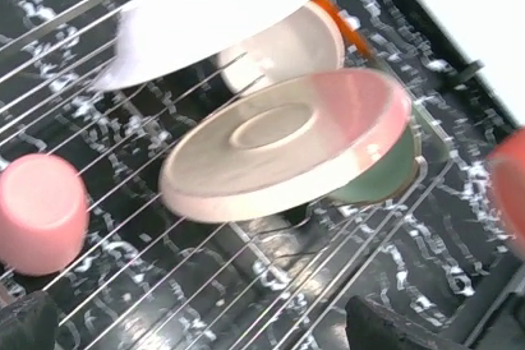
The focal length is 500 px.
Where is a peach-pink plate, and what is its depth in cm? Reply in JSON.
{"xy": [290, 139], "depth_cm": 37.0}
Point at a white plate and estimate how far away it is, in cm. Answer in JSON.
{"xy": [207, 7], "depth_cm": 34.6}
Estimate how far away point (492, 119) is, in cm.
66.8
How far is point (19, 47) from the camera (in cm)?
47.3
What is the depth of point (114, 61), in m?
0.40
